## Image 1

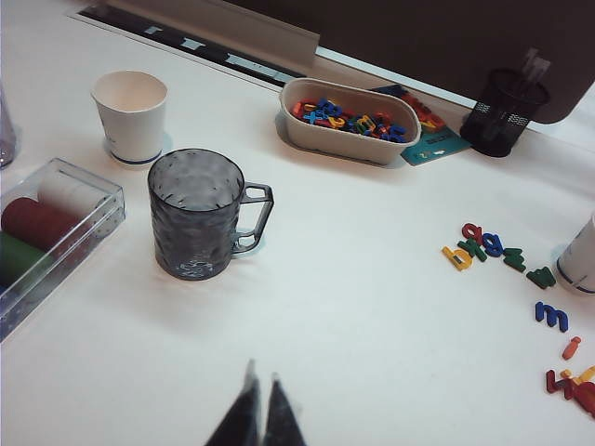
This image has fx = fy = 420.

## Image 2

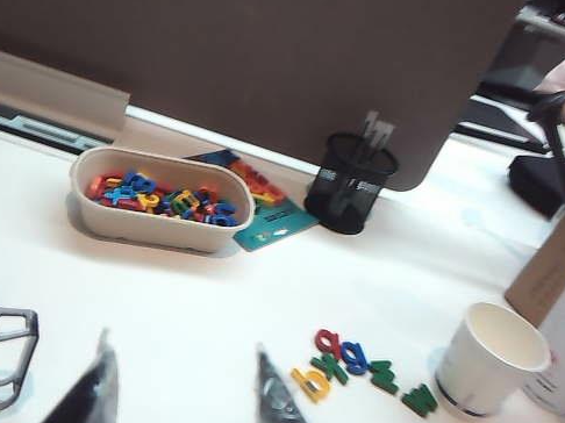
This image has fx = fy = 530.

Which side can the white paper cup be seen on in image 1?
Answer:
Left.
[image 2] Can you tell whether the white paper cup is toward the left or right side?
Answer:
Right.
